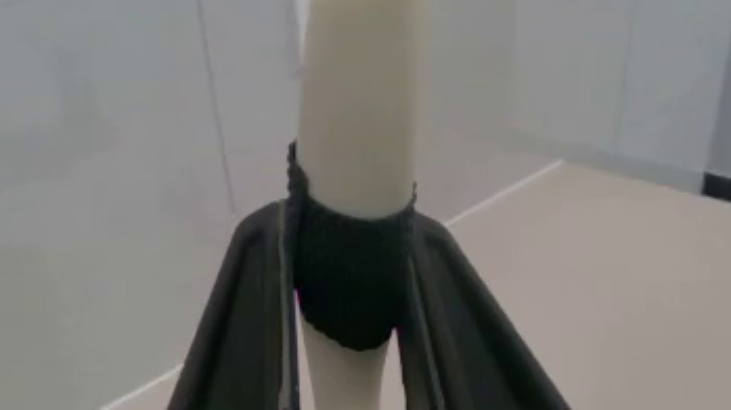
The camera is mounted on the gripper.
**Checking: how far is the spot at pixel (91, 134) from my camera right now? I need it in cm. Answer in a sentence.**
The camera is separated from the spot at pixel (91, 134) by 51.1 cm.

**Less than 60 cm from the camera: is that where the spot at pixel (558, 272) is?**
no

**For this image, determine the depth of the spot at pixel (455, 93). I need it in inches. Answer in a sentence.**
The camera is separated from the spot at pixel (455, 93) by 31.4 in.

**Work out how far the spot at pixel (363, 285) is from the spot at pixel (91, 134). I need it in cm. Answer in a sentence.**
The spot at pixel (91, 134) lies at a distance from the spot at pixel (363, 285) of about 46.7 cm.

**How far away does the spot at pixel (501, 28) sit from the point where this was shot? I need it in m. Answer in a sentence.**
The spot at pixel (501, 28) sits 0.819 m from the camera.

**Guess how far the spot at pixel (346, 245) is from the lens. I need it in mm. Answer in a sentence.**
From the lens, the spot at pixel (346, 245) is about 96 mm away.

